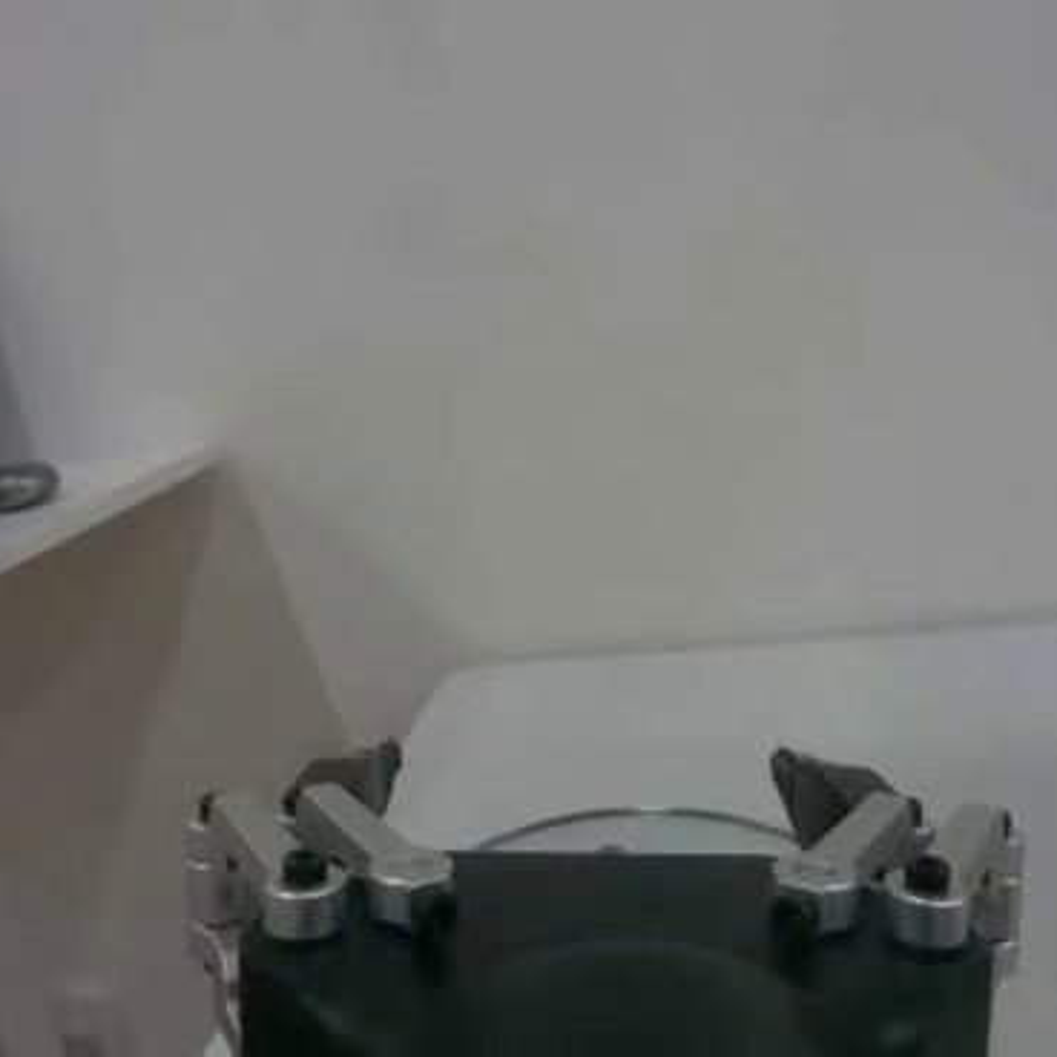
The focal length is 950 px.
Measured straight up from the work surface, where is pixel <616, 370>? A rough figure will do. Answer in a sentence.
Pixel <616, 370> is 21 cm above the work surface.
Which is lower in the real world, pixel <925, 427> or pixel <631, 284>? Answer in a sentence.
The one that's lower is pixel <925, 427>.
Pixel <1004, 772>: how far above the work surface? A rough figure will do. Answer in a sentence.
Relative to the work surface, the height of pixel <1004, 772> is 0 cm.
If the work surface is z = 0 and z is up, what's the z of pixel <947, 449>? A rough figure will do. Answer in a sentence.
Relative to the work surface, the height of pixel <947, 449> is 12 cm.
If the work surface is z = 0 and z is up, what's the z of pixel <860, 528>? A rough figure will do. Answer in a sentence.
Pixel <860, 528> is 7 cm above the work surface.
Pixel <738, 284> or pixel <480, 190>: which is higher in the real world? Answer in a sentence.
Of pixel <738, 284> and pixel <480, 190>, pixel <480, 190> is higher.
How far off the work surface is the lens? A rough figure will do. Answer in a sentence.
The lens's height over the work surface is 33 cm.
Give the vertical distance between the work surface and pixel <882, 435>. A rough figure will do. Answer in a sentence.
Relative to the work surface, the height of pixel <882, 435> is 14 cm.
